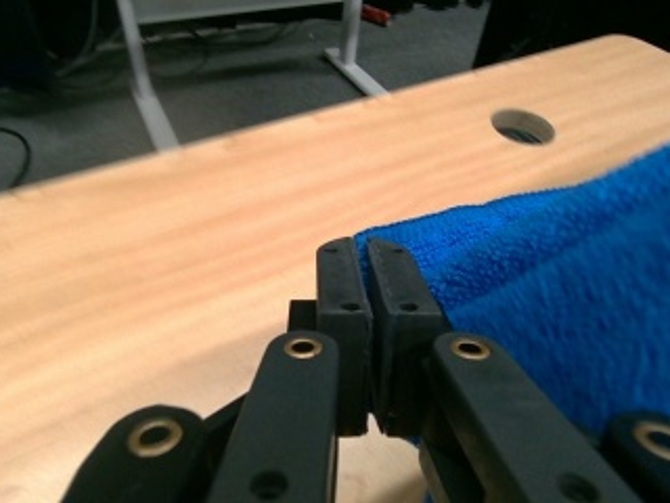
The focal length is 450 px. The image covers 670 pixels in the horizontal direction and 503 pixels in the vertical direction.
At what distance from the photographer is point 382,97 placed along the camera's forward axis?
1.211 ft

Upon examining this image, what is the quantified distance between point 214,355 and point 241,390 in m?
0.022

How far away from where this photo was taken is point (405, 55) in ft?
6.185

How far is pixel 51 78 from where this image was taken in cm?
115.2

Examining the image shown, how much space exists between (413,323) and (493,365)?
1.5 cm

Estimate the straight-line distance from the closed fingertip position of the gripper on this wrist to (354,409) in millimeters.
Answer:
38

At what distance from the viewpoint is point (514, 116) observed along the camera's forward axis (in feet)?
1.218

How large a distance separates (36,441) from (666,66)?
1.940 ft

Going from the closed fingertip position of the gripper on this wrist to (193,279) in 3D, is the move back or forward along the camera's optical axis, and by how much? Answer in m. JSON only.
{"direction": "forward", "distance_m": 0.120}

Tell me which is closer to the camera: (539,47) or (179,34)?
(539,47)

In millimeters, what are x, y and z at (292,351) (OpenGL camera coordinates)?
(-7, -15, -70)

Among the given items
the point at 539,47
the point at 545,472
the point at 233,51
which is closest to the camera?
the point at 545,472

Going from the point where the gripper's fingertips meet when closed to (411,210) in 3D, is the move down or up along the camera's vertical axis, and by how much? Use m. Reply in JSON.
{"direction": "up", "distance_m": 0.032}

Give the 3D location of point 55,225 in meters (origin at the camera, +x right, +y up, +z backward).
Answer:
(-0.158, 0.015, -0.247)

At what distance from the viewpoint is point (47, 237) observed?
0.791 ft

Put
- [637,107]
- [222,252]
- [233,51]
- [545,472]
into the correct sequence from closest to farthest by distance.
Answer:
[545,472], [222,252], [637,107], [233,51]

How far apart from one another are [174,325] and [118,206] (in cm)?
9.3

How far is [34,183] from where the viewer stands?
3.788 ft

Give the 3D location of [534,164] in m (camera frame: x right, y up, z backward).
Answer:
(0.142, 0.062, -0.330)

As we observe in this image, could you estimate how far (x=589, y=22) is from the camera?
3.457ft

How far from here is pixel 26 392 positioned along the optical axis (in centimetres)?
18.5

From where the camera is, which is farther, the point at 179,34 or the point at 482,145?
the point at 179,34

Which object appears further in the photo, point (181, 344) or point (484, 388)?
point (181, 344)

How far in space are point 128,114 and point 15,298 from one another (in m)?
1.364

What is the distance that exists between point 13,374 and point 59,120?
1427 mm

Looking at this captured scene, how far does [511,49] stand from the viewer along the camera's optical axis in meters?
1.332

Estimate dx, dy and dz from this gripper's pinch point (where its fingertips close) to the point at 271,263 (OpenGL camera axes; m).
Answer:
(-0.040, 0.000, -0.133)
